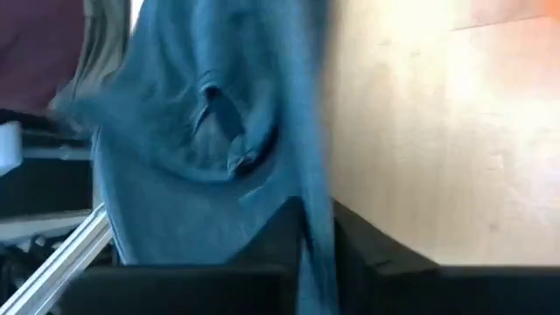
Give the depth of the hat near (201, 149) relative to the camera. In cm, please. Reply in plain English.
Judging by eye, the hat near (201, 149) is 16.1 centimetres from the camera.

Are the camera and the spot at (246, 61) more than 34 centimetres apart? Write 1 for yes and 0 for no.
0

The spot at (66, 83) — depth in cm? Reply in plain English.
The spot at (66, 83) lies at roughly 63.8 centimetres from the camera.

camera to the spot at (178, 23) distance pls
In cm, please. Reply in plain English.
From the lens, the spot at (178, 23) is about 17.0 centimetres away.

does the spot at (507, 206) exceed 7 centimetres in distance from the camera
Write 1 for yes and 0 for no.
1

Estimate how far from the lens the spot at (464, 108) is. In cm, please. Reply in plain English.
The range from the camera to the spot at (464, 108) is 10.9 centimetres.

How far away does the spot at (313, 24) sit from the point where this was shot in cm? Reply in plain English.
The spot at (313, 24) lies at roughly 13.9 centimetres from the camera.

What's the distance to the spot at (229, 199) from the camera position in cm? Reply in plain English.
Measured from the camera, the spot at (229, 199) is 15.1 centimetres away.

